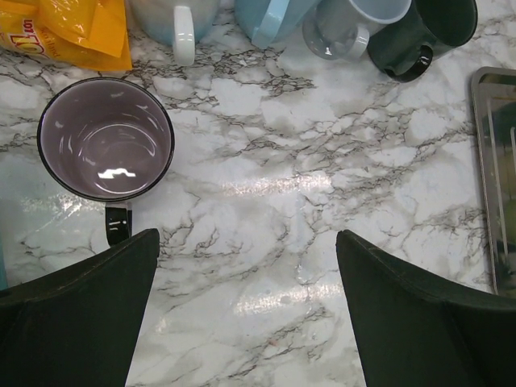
Question: which is closer to the gripper's fingertips, the dark green mug at (436, 26) or the dark purple mug at (106, 143)? give the object's name. Answer in JSON.
Answer: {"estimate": "dark purple mug"}

Question: Is the gripper to the left or right of the light blue mug at (268, 20) in the image? Answer in JSON.
Answer: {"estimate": "left"}

Question: Direction in the image for moving the dark purple mug at (106, 143) to the light blue mug at (268, 20)? Answer up or down. Answer in JSON.
Answer: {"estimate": "up"}

Question: In this wrist-camera image, is the light blue mug at (268, 20) farther from the camera than the dark green mug at (436, 26) or closer to it? Answer in JSON.
Answer: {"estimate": "closer"}

